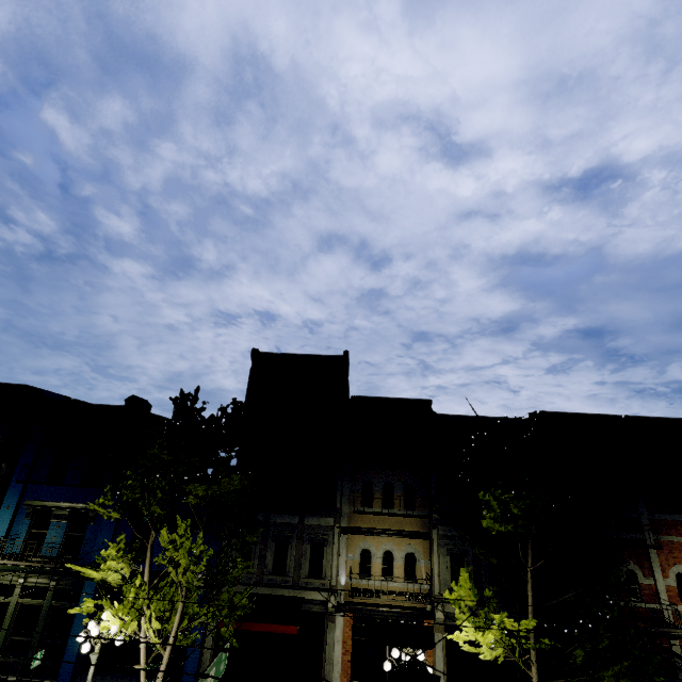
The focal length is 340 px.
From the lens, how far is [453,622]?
13.8 meters

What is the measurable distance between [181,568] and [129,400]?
352 inches

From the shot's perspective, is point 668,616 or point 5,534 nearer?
point 668,616

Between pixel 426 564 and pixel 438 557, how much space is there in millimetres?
672

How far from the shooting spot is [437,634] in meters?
13.8

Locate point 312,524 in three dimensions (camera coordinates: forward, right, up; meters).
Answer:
(15.48, -1.28, -8.35)

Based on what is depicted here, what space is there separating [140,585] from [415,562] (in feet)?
39.3

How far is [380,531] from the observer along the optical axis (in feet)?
50.3

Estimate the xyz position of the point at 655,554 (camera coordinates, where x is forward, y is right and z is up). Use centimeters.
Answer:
(1458, 1346, -913)

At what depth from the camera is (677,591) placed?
14.2 meters

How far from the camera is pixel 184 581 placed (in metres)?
11.5

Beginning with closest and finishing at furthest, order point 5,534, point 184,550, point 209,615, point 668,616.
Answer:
point 184,550 → point 209,615 → point 668,616 → point 5,534

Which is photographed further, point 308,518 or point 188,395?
point 308,518

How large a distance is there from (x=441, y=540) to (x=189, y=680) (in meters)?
11.4

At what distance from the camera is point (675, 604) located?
12984mm

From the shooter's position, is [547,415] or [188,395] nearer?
[188,395]

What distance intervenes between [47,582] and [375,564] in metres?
14.4

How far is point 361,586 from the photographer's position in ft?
48.4

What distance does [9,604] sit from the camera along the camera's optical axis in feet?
48.4

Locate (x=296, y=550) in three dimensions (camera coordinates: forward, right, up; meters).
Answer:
(15.13, -1.96, -9.29)

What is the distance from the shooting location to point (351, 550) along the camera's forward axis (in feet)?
50.1

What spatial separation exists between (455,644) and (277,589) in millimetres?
7525

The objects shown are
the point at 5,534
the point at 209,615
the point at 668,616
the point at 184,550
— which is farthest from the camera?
the point at 5,534
